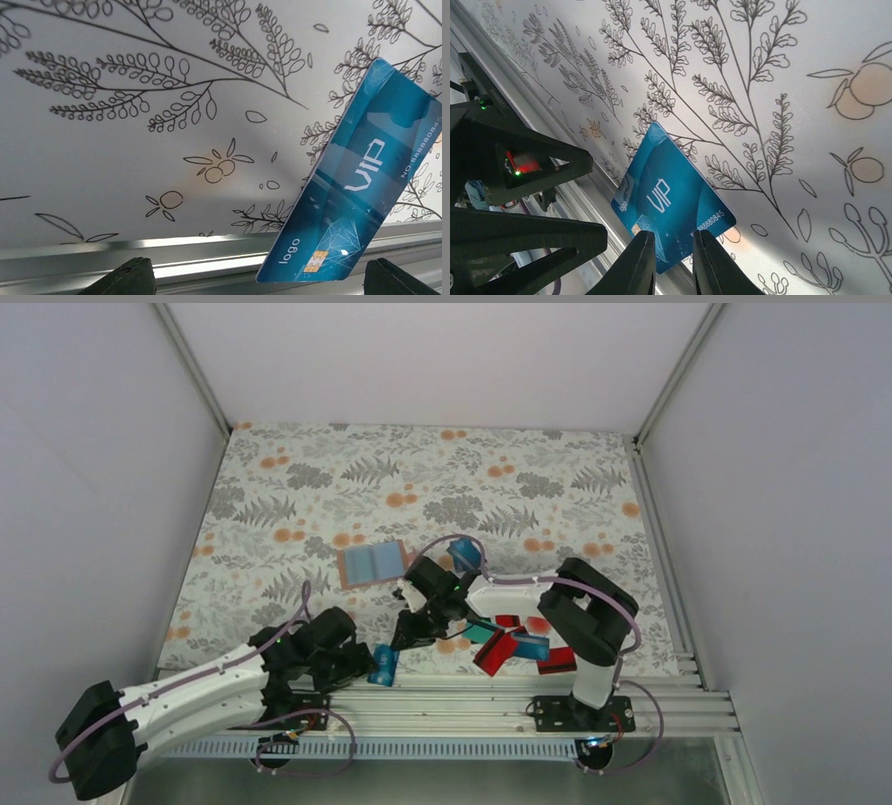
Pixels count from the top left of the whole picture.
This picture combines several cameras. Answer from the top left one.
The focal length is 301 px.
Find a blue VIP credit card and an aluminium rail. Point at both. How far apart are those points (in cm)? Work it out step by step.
Blue VIP credit card: at (368, 173), depth ≈ 11.0 cm
Aluminium rail: at (168, 270), depth ≈ 9.0 cm
Gap across the image ≈ 7.4 cm
Depth gap = 11.0 − 9.0 = 2.0 cm
Total distance = √(gap across the image² + depth gap²) = √(7.4² + 2.0²) = 7.7 cm
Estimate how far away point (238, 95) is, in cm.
7.3
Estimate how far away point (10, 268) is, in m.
0.068
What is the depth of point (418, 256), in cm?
17.2
